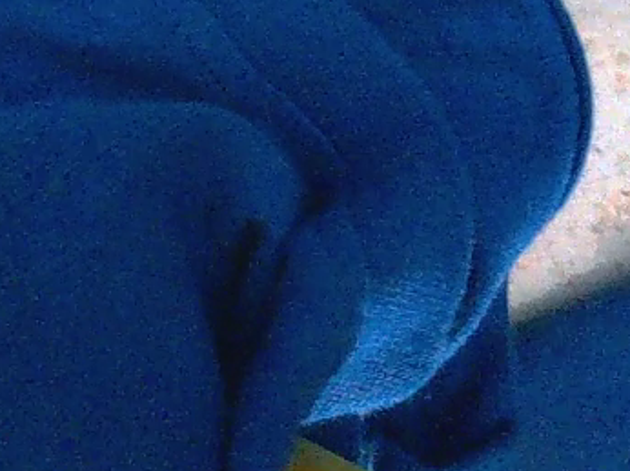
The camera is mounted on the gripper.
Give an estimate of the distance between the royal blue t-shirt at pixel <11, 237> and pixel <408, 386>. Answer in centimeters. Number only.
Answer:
6.3
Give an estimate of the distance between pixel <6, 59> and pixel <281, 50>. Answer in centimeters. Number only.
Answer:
4.6
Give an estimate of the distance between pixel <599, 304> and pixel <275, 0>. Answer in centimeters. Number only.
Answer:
8.0
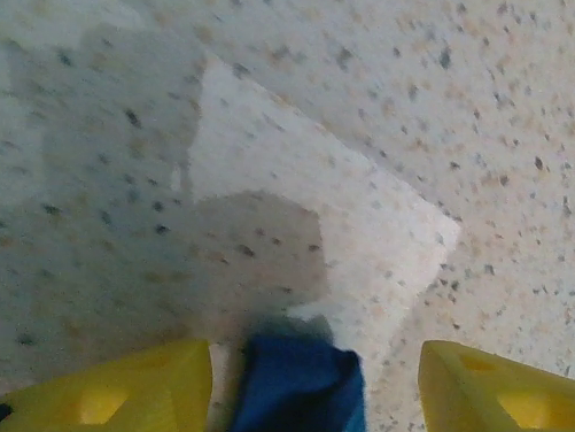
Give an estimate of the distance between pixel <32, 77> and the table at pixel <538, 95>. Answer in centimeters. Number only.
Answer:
12.0
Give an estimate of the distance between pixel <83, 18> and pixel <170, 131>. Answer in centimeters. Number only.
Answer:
2.5
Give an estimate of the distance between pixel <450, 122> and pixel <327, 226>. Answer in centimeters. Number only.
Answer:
4.1
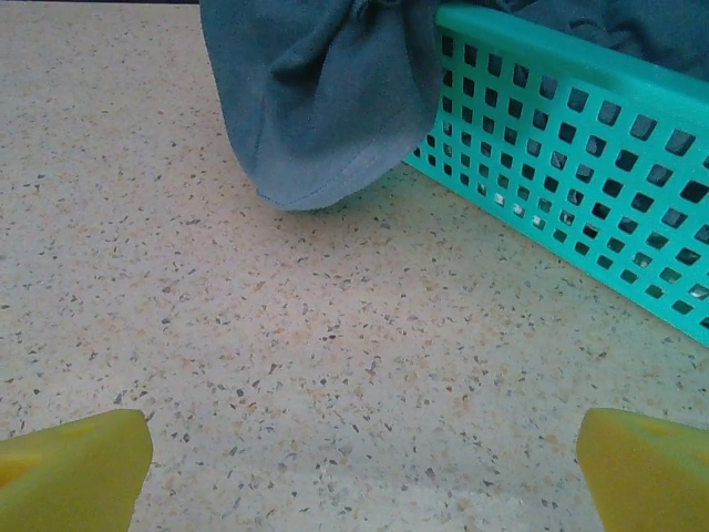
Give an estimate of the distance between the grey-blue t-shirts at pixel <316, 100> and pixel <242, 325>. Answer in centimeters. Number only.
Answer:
9.9
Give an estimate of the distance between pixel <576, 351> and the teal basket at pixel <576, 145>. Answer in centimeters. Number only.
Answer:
8.4
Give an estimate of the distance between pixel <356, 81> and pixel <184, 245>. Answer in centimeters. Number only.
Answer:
12.5
